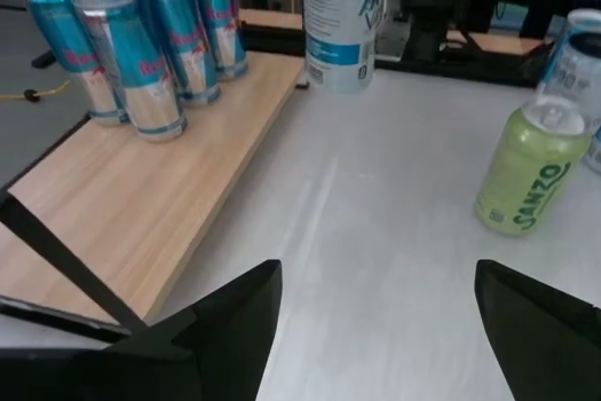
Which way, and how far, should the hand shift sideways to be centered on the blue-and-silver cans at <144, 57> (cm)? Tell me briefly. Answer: From here, 18.6 centimetres to the left.
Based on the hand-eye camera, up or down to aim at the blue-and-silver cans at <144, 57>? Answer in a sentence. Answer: That's a move up.
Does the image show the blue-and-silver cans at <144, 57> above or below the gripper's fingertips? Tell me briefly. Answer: The blue-and-silver cans at <144, 57> appears above the gripper's fingertips in the image.
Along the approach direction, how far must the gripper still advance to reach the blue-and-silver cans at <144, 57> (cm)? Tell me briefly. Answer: 25.4 centimetres.
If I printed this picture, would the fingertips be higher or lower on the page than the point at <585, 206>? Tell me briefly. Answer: The fingertips are lower in the picture.
